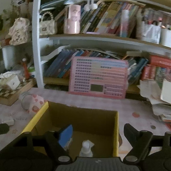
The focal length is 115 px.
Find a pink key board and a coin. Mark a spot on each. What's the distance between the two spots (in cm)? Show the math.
Pink key board: pixel (99, 77), depth ≈ 61.9 cm
Coin: pixel (152, 127), depth ≈ 44.5 cm
Offset in the image plane ≈ 33.3 cm
Depth offset = 61.9 − 44.5 = 17.4 cm
Straight-line distance = √(offset in the image plane² + depth offset²) = √(33.3² + 17.4²) = 37.6 cm
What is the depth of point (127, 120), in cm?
48.5
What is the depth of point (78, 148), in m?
0.35
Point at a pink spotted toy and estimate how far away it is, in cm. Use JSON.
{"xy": [36, 103], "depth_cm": 43.8}
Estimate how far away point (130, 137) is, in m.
0.11
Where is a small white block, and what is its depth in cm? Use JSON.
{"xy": [8, 120], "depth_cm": 36.7}
